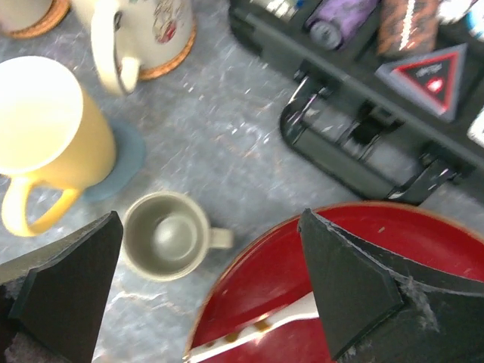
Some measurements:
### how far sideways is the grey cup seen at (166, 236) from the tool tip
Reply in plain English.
4.0 cm left to line up with the grey cup seen at (166, 236).

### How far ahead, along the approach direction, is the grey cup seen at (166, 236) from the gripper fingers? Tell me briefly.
6.2 cm.

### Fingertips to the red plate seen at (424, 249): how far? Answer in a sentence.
It measures 22.8 cm.

